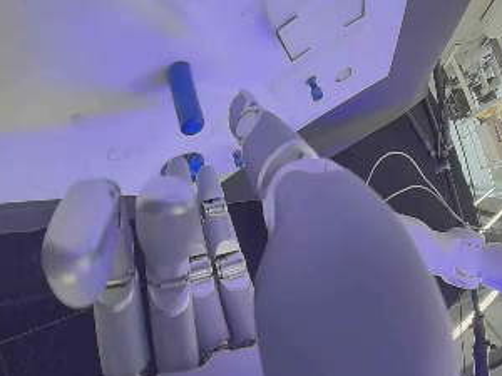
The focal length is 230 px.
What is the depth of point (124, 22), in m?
0.09
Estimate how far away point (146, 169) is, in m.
0.25
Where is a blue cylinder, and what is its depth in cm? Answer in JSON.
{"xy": [181, 86], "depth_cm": 12.9}
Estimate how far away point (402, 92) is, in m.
0.43
